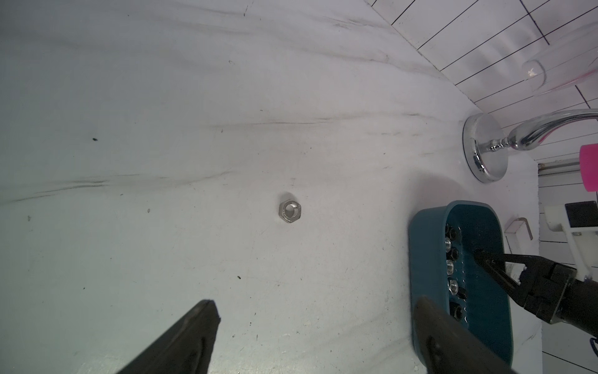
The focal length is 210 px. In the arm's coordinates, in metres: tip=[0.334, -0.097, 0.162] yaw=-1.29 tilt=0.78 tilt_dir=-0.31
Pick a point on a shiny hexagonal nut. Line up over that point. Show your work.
Shiny hexagonal nut: at (289, 211)
Spot straight below the gripper: (240, 258)
Offset right in the picture ≈ 0.054 m
Offset up in the picture ≈ 0.047 m
Picture right, in the arm's axes = (cos(yaw), sin(yaw)) = (cos(-1.29), sin(-1.29)) = (0.277, -0.961)
Picture up, in the arm's axes = (-sin(yaw), cos(yaw)) = (0.961, 0.277)
Move = offset right × picture right + offset up × picture up = 0.054 × (0.277, -0.961) + 0.047 × (0.961, 0.277) = (0.060, -0.039) m
Target = tip + move = (0.334, -0.097) + (0.060, -0.039) = (0.394, -0.136) m
Distance to move = √(0.060² + (-0.039)²) = 0.072 m
Lined up before the move (within 0.02 m)? 0.072 ≥ 0.02, so no
